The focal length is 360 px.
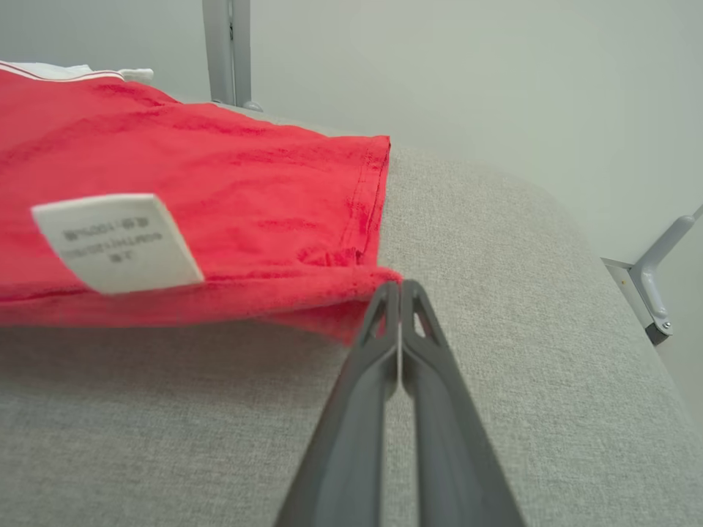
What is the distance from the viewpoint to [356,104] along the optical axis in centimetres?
66.4

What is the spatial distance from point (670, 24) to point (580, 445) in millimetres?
688

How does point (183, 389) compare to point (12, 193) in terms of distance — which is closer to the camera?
point (183, 389)

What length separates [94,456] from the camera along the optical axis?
148mm

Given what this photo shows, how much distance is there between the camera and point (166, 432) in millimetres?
157

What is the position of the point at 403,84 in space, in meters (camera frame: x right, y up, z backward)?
(0.093, 0.316, -0.629)

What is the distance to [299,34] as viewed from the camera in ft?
1.978

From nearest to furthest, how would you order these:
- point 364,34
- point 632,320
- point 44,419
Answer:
point 44,419
point 632,320
point 364,34

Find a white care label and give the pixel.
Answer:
(117, 241)

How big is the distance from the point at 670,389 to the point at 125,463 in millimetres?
317

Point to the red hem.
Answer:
[315,293]

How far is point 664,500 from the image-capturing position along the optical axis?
0.168 meters

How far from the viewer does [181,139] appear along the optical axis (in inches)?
11.77

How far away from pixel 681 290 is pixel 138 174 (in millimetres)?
1168

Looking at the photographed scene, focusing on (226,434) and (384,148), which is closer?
(226,434)

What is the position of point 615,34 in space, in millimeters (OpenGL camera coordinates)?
(421, 368, -525)

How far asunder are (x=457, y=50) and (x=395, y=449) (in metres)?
0.624

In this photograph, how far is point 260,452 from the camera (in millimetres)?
157

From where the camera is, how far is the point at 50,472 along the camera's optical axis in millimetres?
142
